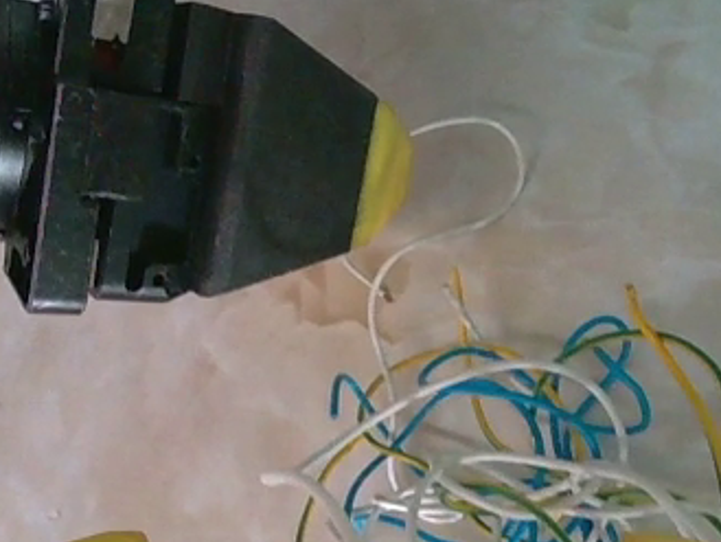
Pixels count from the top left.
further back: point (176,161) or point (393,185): point (393,185)
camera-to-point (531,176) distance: 9.5 inches
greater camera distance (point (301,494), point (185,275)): point (301,494)
